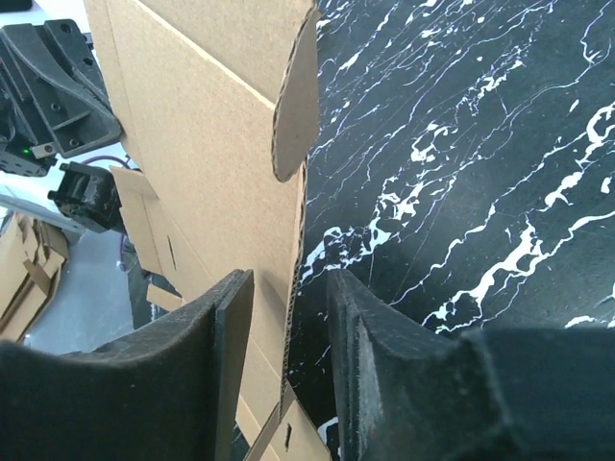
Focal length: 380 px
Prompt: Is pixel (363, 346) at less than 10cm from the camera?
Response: Yes.

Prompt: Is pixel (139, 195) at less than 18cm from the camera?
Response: No.

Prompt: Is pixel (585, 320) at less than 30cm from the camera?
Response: Yes.

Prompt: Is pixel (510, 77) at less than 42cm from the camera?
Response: Yes.

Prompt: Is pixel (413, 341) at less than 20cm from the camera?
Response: Yes.

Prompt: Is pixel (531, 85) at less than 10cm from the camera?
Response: No.

